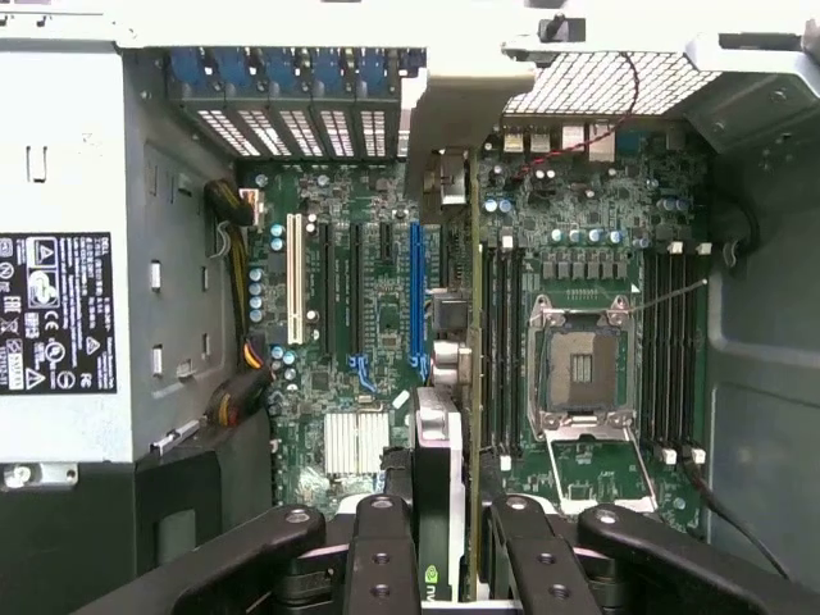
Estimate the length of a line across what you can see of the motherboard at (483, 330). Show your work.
Physical size ~ 31.9 cm
Endpoints: (251, 330), (704, 330)
Size in pixels = 704 - 251 = 453 px
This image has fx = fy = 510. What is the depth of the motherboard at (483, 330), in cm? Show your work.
Depth = focal length * physical size / size in pixels = 510 * 31.9 / 453 = 35.9 cm
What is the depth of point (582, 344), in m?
0.353
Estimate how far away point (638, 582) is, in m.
0.094
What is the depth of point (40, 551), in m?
0.200
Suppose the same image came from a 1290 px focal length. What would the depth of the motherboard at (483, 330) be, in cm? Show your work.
Depth = focal length * physical size / size in pixels = 1290 * 31.9 / 453 = 90.8 cm
